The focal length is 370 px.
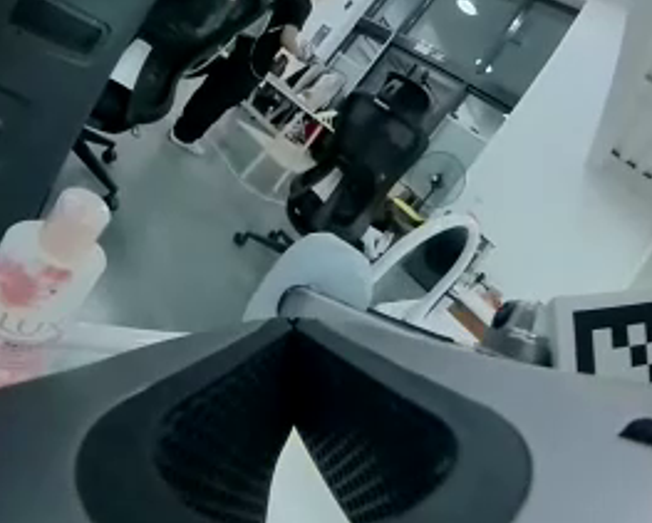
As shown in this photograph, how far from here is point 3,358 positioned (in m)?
0.21

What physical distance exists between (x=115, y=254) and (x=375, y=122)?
3.746ft

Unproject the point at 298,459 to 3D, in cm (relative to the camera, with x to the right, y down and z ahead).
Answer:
(-3.1, 25.1, 47.9)

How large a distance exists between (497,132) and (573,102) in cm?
102.5

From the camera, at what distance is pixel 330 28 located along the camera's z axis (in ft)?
18.10

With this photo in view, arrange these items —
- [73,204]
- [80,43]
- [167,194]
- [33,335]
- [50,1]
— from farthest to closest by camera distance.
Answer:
[167,194] > [80,43] > [50,1] > [33,335] > [73,204]

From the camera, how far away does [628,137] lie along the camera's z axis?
320.2 centimetres

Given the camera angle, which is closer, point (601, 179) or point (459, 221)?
point (459, 221)

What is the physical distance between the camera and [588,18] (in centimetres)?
363.5

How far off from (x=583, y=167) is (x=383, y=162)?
3663 mm

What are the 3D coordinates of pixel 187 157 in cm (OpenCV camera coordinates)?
(-89.4, -63.4, 224.0)

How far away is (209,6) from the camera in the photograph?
2.919 ft

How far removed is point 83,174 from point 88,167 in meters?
0.11

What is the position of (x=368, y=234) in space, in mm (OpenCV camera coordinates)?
(187, -117, 1688)

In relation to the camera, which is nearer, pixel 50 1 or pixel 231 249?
pixel 50 1

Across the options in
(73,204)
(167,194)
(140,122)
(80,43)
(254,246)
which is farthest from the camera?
(254,246)

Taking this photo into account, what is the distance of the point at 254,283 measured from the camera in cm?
175.2

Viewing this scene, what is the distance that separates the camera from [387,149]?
1.49 m

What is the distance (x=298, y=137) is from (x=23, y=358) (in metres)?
3.38

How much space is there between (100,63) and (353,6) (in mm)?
6442

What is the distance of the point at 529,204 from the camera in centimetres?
416.4

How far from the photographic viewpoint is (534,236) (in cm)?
415.0

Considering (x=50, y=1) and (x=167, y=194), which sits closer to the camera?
(x=50, y=1)
